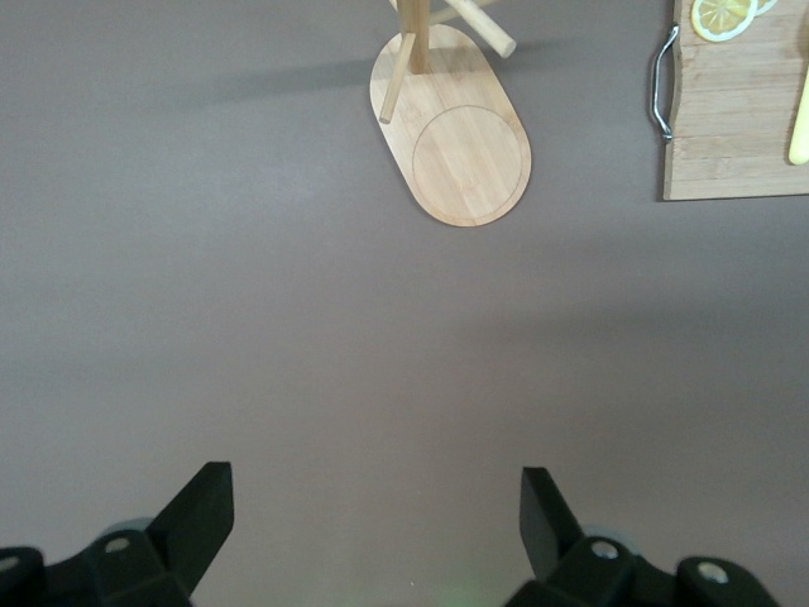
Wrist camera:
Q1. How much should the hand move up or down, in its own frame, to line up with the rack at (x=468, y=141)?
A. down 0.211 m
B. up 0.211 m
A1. B

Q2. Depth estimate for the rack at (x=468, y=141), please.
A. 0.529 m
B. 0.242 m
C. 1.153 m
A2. A

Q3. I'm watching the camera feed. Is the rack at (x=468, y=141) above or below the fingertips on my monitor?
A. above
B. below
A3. A

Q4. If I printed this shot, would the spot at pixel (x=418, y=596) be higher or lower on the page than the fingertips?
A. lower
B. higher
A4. A

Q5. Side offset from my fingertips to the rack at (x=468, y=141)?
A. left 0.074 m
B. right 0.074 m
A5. B

